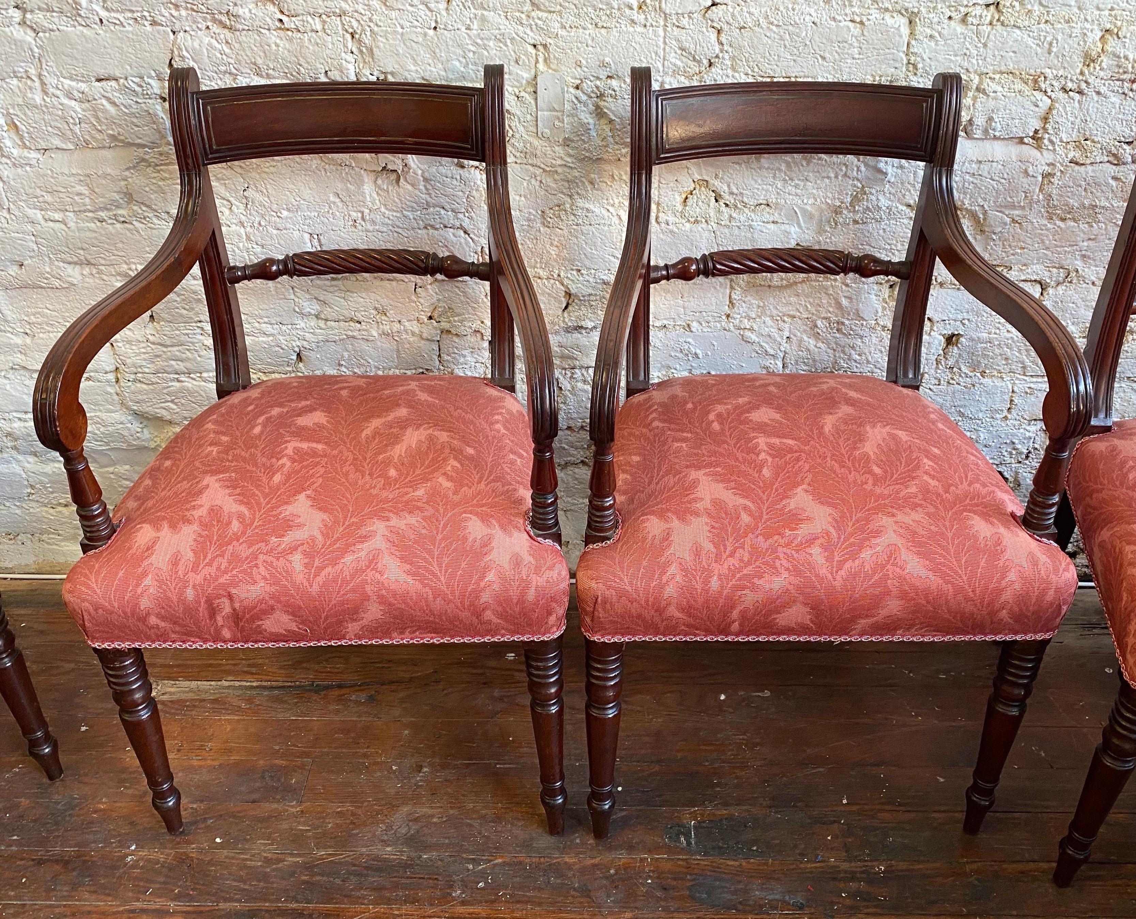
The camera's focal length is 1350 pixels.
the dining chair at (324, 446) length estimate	0.9 metres.
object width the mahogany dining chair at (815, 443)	0.6 metres.
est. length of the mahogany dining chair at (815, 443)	0.9 metres.
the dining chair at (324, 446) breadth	0.6 metres.
